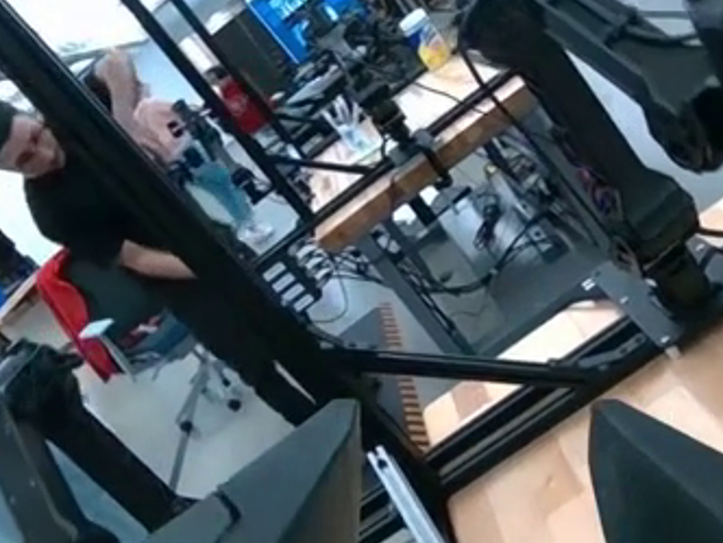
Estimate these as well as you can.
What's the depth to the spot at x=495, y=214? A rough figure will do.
Approximately 3.0 metres.

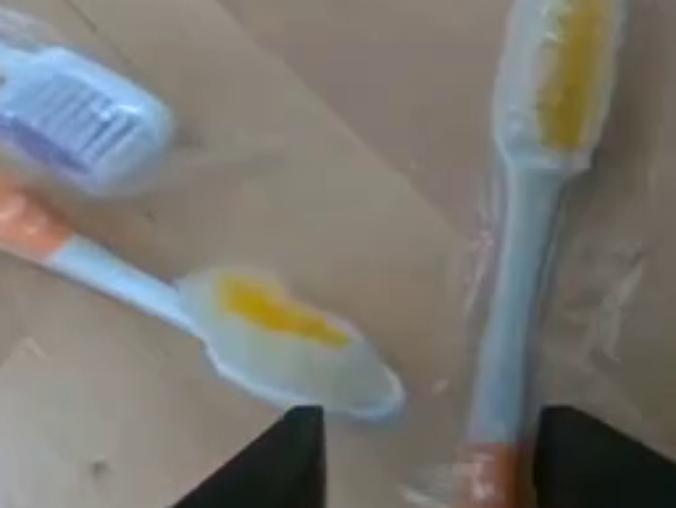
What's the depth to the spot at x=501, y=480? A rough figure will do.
Approximately 0.1 metres.

